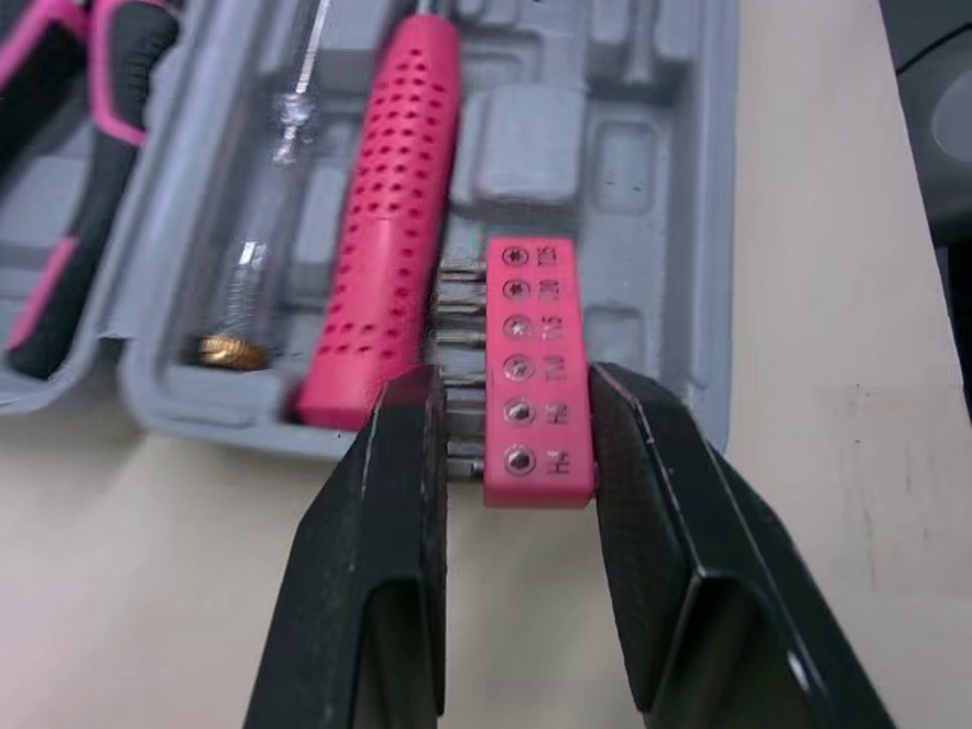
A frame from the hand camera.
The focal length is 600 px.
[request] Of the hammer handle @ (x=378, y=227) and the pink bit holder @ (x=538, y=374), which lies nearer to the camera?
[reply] the pink bit holder
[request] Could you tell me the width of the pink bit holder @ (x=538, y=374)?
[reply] 1.6 centimetres
